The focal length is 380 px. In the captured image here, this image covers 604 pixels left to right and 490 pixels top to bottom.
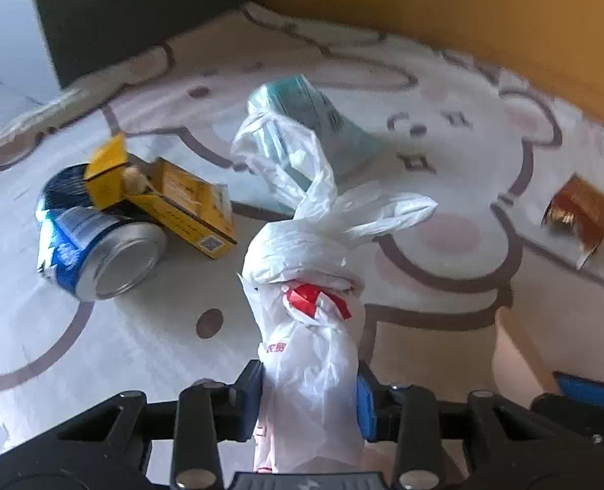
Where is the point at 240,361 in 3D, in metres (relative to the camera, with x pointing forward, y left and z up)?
(0.188, 0.032, -0.060)

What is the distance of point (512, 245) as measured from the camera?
0.788 ft

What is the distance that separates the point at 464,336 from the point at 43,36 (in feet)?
1.70

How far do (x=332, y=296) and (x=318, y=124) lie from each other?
161 millimetres

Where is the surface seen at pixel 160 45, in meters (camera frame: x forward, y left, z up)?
(0.456, 0.198, 0.287)

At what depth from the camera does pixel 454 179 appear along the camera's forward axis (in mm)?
285

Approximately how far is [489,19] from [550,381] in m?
0.43

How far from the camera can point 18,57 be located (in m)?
0.41

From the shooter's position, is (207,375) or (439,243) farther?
(439,243)

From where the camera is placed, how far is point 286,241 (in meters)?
0.15

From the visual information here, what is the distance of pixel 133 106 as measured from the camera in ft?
1.25

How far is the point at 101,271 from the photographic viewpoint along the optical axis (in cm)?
18.4

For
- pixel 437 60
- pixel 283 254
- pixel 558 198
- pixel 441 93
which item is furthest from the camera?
pixel 437 60

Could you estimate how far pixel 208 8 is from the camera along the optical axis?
49.2cm

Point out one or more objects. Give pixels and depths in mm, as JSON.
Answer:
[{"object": "knotted white plastic bag", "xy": [309, 317], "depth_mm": 141}, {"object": "bear-print bed sheet", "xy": [435, 277], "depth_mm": 224}, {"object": "yellow carton", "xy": [176, 196], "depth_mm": 201}, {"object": "dented blue can", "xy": [105, 247], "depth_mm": 182}, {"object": "red packet", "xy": [582, 216], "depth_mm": 221}, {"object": "teal pouch", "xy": [309, 115], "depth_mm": 260}]

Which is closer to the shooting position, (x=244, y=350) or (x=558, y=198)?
(x=244, y=350)

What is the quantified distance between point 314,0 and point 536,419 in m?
0.59

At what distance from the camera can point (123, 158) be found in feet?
0.62
